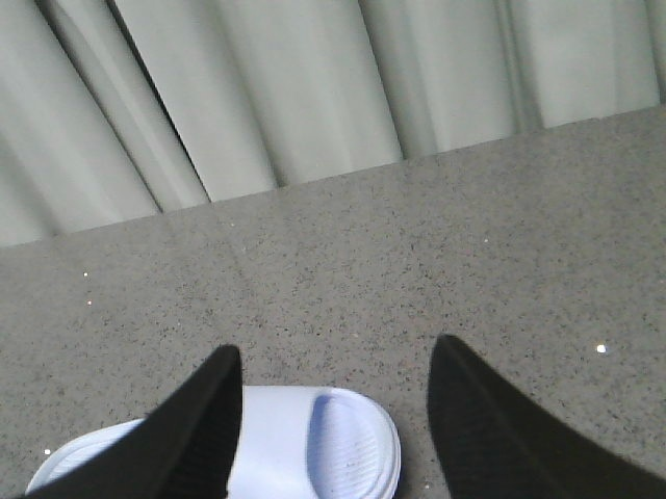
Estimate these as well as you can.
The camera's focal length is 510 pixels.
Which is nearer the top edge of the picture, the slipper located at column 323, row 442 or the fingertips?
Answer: the fingertips
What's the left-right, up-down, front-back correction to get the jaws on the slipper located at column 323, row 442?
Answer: 7mm to the left, 152mm down, 147mm forward
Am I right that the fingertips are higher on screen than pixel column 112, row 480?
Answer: yes
